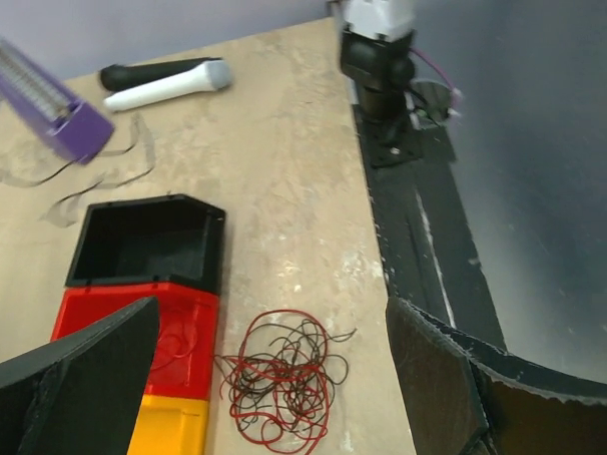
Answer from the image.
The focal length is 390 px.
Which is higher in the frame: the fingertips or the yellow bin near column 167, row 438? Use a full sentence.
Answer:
The fingertips are higher in the frame.
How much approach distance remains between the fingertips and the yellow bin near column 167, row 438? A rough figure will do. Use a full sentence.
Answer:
The gripper's remaining advance to be level with the yellow bin is 5 cm.
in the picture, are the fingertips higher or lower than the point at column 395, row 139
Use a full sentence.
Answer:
In the picture, the fingertips appear lower than the point at column 395, row 139.
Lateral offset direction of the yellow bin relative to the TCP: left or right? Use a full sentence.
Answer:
In the photo, the yellow bin is found to the left of the gripper.
